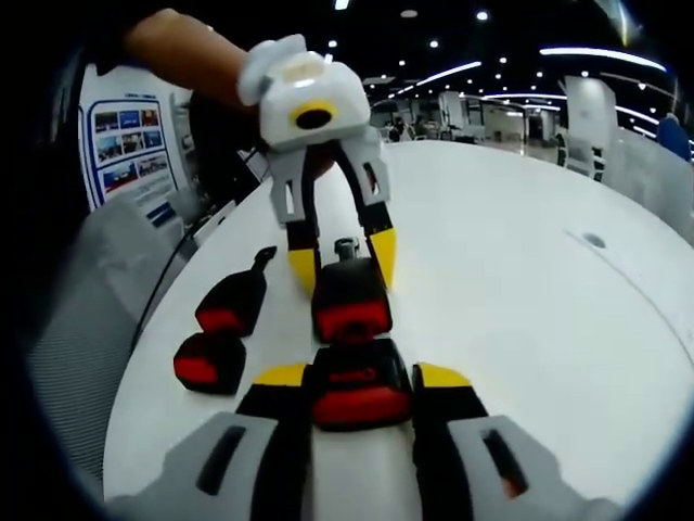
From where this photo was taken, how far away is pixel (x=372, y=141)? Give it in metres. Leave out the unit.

0.159

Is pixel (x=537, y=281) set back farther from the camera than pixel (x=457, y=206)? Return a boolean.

False

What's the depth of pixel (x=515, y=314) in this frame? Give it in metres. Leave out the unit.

0.140

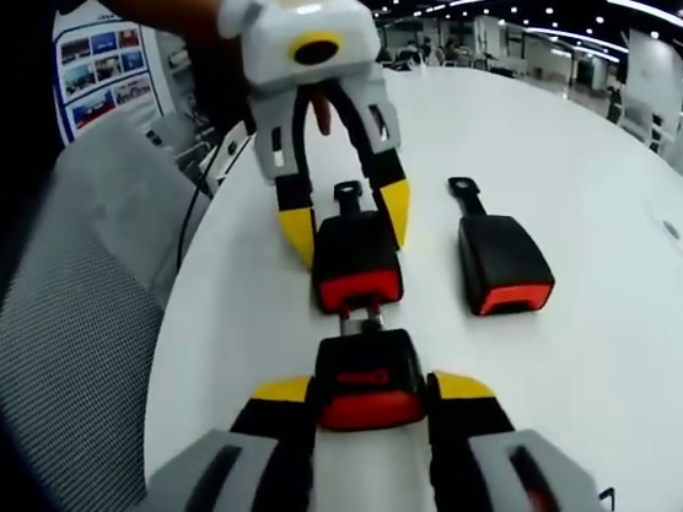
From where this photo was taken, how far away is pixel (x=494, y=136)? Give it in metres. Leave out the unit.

0.318

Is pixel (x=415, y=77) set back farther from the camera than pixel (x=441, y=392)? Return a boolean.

True

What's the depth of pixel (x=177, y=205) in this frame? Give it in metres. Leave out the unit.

0.268

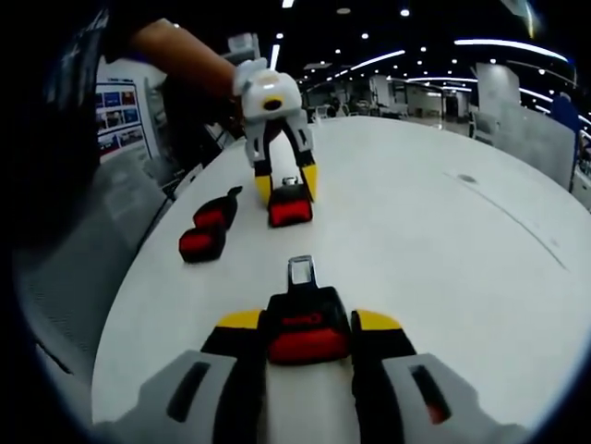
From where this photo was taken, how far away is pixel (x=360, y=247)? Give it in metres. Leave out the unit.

0.182

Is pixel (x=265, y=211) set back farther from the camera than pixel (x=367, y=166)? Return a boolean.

False

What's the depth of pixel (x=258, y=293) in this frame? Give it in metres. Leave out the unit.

0.156

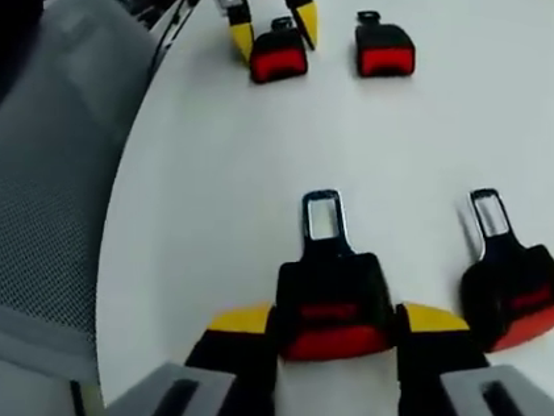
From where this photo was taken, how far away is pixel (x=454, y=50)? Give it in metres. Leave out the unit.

0.207

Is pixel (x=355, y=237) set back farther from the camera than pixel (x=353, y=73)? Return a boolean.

False

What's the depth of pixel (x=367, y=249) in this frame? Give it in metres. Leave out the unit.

0.140

